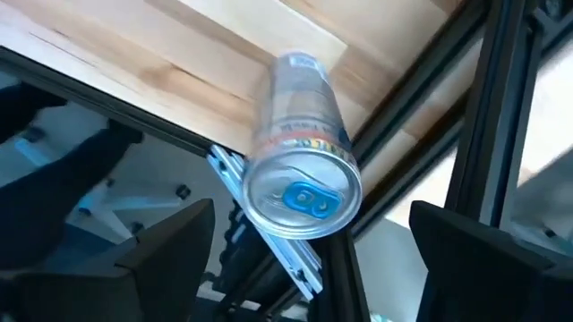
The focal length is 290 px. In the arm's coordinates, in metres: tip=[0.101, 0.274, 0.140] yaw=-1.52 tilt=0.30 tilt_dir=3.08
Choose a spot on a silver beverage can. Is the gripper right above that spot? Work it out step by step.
Silver beverage can: at (300, 193)
Where the gripper would land: (319, 181)
Gap right in the picture ≈ -0.007 m
Gap up in the picture ≈ -0.005 m
Picture right, in the arm's axes = (cos(yaw), sin(yaw)) = (cos(-1.52), sin(-1.52)) = (0.051, -0.999)
Picture up, in the arm's axes = (-sin(yaw), cos(yaw)) = (0.999, 0.051)
Move = gap right × picture right + gap up × picture up = -0.007 × (0.051, -0.999) + (-0.005) × (0.999, 0.051) = (-0.005, 0.007) m
Goal = tip + move = (0.101, 0.274) + (-0.005, 0.007) = (0.096, 0.281) m
Distance to move = √((-0.005)² + 0.007²) = 0.009 m
Lined up (within 0.02 m)? 0.009 < 0.02, so yes
